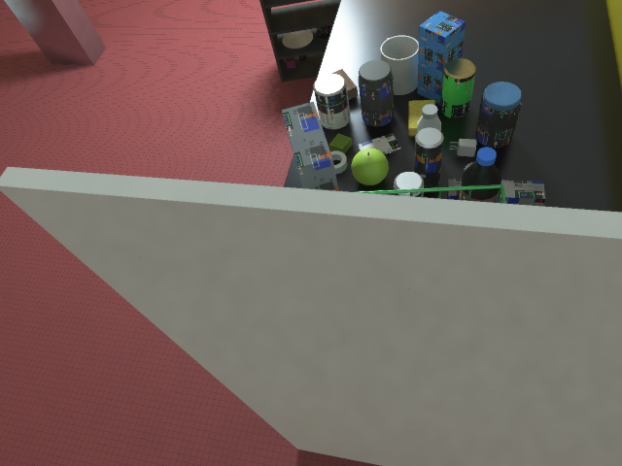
> For the box near (310, 148) and the spot at (477, 54), which is farther from the camera?
the spot at (477, 54)
> Farther one, the jar near (499, 114) or the card near (382, 144)?
the card
> How far is the box near (310, 148) to the spot at (491, 52), in cm?
67.7cm
> Say how much deeper the spot at (104, 161) sits than the spot at (491, 52). Measure in cm.
111.6cm
> how far behind the spot at (580, 320), depth-wise, is the can near (332, 101), in cm?
68.4cm
> how far between the spot at (377, 99) and the can near (332, 101)
Measure in cm.
9.9cm
